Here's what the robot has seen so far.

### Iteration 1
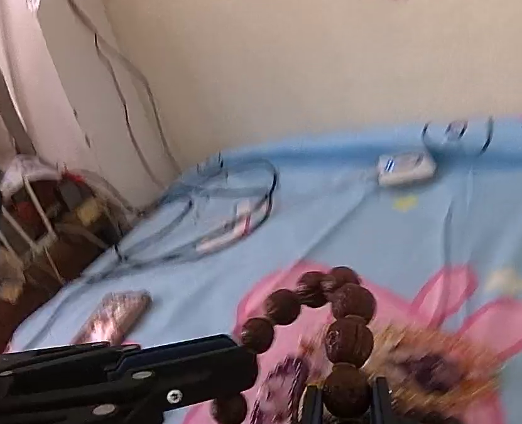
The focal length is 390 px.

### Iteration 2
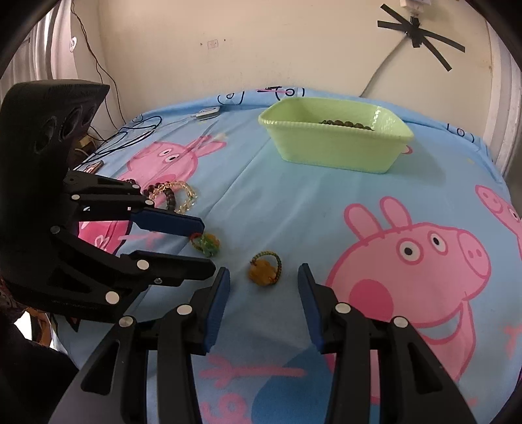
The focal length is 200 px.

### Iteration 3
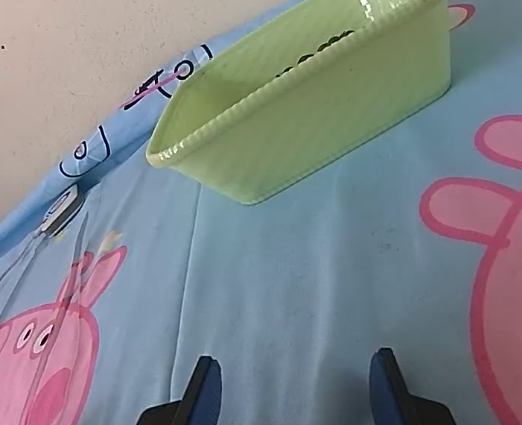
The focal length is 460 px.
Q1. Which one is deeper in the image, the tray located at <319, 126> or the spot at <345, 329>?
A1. tray located at <319, 126>

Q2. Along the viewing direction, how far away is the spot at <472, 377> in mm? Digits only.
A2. 106

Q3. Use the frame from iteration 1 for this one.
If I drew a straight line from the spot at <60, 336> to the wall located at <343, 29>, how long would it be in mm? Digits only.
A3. 501

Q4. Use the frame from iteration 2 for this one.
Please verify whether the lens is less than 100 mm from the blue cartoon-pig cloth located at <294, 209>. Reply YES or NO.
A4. NO.

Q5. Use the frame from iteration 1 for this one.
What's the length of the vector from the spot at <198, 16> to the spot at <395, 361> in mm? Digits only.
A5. 603

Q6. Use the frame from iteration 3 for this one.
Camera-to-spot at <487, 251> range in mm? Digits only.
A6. 131

